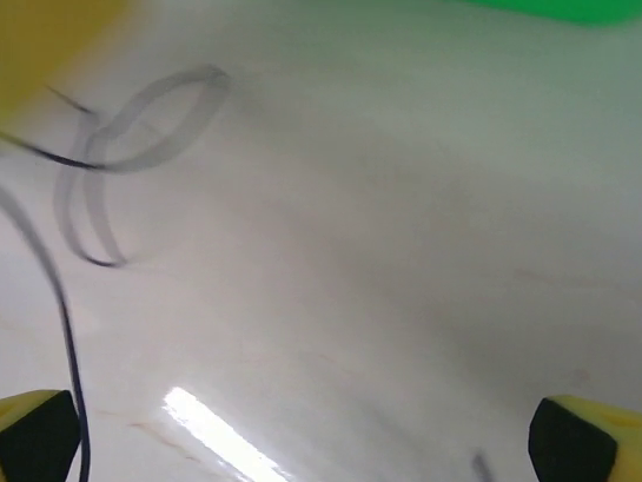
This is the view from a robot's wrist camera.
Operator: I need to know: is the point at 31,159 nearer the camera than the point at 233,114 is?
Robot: No.
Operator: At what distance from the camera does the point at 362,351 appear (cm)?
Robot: ~20.0 centimetres.
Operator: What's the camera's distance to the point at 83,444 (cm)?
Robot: ~22.8 centimetres.
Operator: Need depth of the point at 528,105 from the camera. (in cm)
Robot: ~20.5 centimetres.
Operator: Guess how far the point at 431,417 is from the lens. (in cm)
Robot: ~18.6 centimetres.
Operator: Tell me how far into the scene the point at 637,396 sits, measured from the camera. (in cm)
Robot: ~16.9 centimetres.
